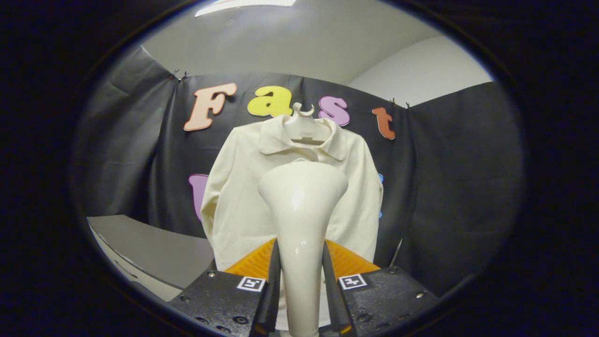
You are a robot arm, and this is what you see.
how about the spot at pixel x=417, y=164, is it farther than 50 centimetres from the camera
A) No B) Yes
B
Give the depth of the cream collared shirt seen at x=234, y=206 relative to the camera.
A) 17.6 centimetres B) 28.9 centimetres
B
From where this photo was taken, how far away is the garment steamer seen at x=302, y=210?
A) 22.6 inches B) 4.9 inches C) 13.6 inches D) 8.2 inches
B
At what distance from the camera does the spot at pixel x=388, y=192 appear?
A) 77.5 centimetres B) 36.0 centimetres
A
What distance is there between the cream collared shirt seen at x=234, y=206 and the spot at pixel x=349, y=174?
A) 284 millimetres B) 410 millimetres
A
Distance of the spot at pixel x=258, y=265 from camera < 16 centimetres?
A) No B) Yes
B
